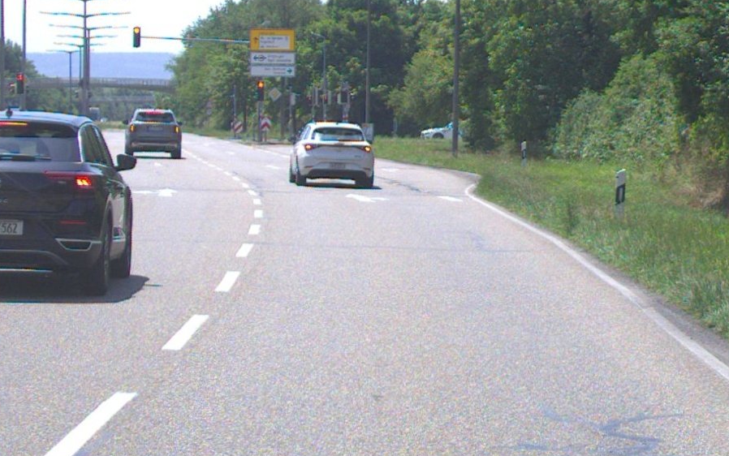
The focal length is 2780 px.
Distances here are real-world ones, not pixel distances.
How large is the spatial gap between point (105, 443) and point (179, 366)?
158 inches

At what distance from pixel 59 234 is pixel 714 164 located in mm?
42295

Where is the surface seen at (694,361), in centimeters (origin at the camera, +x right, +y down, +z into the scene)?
(222, 89, 1870)

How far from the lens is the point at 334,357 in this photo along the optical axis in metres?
18.2

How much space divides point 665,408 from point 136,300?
8.41 metres

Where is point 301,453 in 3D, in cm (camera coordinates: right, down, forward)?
(-29, 104, 1297)

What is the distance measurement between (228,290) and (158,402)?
955cm

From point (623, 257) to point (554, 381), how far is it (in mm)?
15050

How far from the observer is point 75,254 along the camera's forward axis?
883 inches

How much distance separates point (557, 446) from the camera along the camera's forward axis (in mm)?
13570

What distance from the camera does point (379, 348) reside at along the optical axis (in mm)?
18962

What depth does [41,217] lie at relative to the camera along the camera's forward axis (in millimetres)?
22180

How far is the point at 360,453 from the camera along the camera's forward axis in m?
12.9

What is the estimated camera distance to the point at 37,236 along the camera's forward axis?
2202cm

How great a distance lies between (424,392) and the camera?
52.8 ft

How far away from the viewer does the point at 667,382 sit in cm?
1703

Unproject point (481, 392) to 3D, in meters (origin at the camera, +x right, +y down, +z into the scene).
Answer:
(0.68, 0.95, 16.17)
